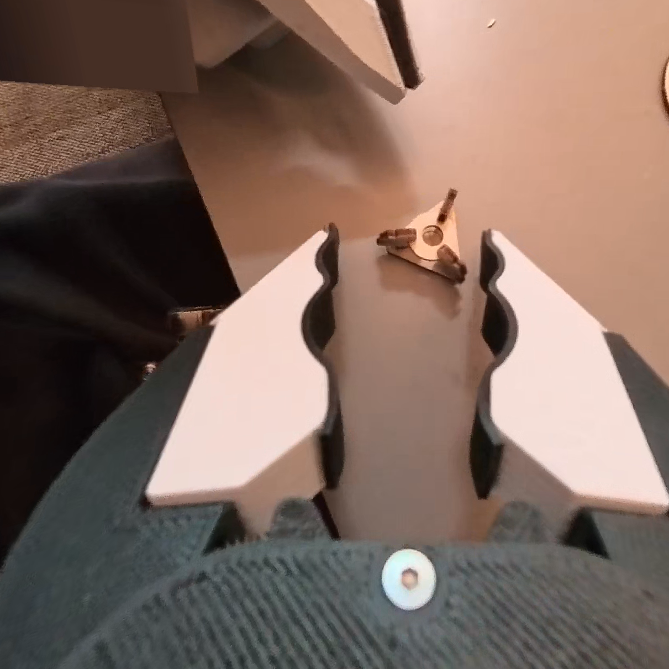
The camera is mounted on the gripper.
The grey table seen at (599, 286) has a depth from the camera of 6 inches.
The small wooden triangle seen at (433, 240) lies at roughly 6 inches from the camera.
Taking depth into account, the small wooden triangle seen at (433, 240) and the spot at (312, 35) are 3 inches apart.
